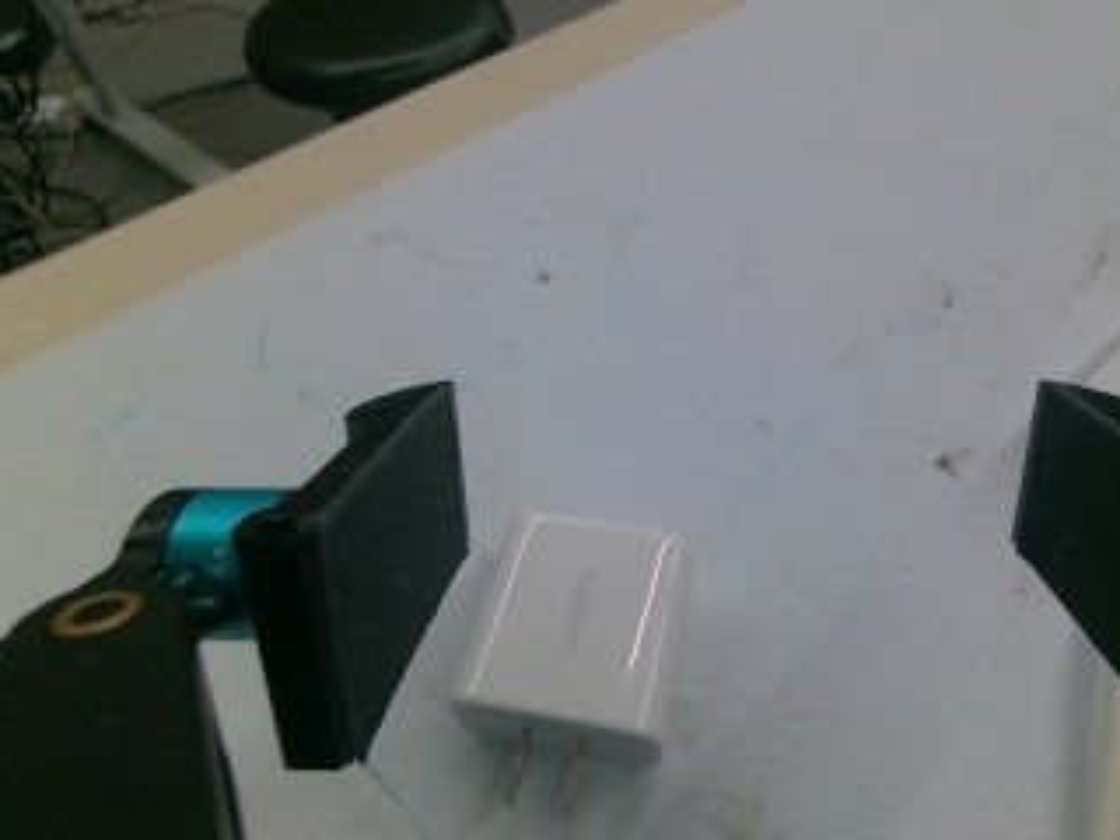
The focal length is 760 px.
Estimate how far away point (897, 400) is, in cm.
25.1
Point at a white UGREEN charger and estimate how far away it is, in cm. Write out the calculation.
Pixel: (568, 663)
Endpoints: (469, 648), (669, 682)
Size in the image = sqrt((669 - 469)^2 + (682 - 648)^2) = 203 px
Actual size ≈ 4.4 cm
Depth = focal length * actual size / size in the image = 760 * 4.4 / 203 = 16.5 cm
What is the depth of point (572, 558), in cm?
17.9
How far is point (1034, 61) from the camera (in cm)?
40.4
